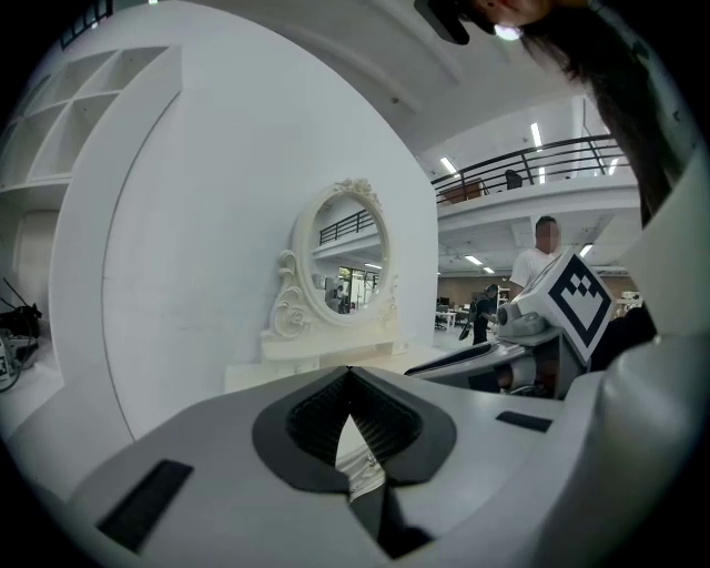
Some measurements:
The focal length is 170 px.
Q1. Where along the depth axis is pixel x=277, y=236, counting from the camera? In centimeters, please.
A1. ~58.2 centimetres.

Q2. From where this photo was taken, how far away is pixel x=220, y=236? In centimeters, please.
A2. ~46.9 centimetres.

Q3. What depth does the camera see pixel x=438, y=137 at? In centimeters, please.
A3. ~296.8 centimetres.

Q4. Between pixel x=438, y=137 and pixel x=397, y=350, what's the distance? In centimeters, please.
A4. ~482.2 centimetres.

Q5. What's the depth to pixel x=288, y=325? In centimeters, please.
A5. ~55.5 centimetres.

